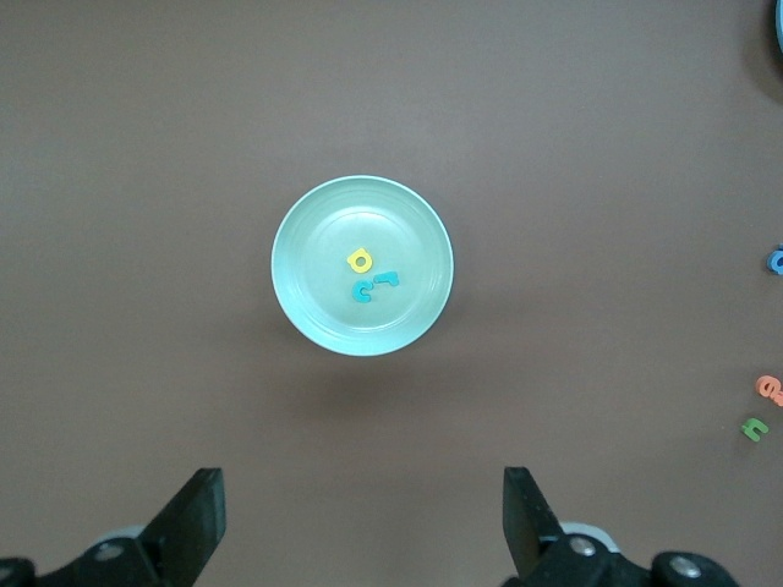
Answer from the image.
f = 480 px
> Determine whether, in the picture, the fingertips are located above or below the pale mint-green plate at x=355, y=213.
Below.
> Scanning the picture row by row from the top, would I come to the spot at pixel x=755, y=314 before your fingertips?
Yes.
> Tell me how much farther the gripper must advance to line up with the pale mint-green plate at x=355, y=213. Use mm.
371 millimetres.
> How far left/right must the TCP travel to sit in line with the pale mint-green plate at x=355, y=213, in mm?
34 millimetres to the left.
